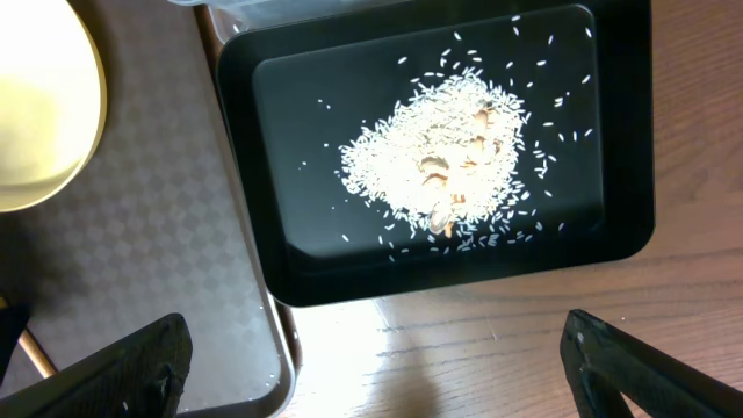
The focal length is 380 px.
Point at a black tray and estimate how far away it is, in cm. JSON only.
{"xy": [293, 65], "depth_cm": 27.4}
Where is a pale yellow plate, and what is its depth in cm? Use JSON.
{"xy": [52, 80], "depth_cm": 27.7}
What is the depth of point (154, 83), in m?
0.277
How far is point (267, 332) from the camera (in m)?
0.317
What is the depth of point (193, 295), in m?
0.311
